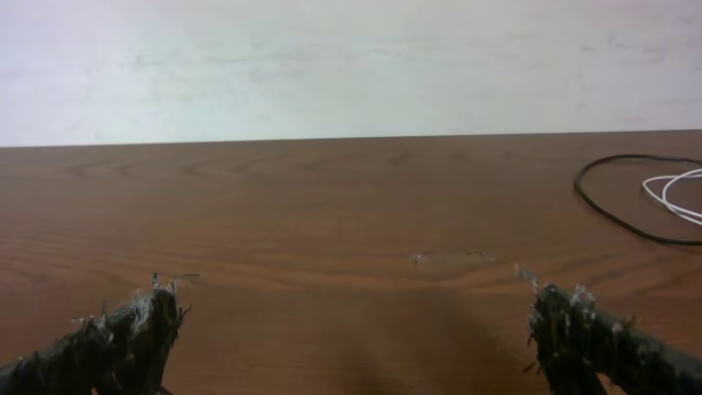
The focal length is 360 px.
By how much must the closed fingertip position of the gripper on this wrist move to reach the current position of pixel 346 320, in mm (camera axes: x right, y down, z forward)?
(-1, 70, 204)

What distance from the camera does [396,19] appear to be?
0.52 m

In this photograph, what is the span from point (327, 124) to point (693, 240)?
0.49 metres

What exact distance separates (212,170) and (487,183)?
40.4 cm

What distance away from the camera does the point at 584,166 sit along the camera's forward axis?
1.599 feet

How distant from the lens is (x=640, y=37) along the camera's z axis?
0.50 m

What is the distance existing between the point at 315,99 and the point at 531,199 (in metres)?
0.36

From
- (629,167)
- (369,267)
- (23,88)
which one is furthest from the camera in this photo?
(23,88)

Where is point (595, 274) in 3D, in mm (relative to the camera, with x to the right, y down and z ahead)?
(225, 72, 321)

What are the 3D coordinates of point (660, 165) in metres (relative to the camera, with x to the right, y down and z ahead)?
(0.423, -0.041, 0.475)

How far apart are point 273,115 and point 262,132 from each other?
0.128ft

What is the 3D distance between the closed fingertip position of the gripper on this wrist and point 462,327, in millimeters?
223

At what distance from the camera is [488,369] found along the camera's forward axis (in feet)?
0.83

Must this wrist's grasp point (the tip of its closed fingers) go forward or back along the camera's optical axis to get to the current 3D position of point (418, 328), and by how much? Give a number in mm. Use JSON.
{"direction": "forward", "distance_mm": 192}

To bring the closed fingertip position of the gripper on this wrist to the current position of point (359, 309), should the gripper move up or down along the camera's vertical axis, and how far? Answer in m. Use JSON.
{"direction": "down", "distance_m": 0.064}

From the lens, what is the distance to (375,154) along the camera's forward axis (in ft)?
1.85

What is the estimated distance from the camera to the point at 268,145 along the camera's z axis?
622 mm

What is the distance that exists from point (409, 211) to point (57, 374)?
38.4 centimetres

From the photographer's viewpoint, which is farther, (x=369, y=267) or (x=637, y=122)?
(x=637, y=122)

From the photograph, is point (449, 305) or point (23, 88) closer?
point (449, 305)

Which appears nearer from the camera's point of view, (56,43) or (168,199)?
(168,199)

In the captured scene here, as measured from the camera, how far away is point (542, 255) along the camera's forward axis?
0.35 m

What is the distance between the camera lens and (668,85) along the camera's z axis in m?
0.53

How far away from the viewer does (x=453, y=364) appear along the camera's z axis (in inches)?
10.18

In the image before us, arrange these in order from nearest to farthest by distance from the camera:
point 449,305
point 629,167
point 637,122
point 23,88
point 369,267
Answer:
point 449,305 < point 369,267 < point 629,167 < point 637,122 < point 23,88

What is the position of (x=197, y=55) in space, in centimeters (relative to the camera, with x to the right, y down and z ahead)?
(-24.3, -22.8, 57.5)

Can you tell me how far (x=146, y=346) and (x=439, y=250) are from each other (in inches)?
12.30
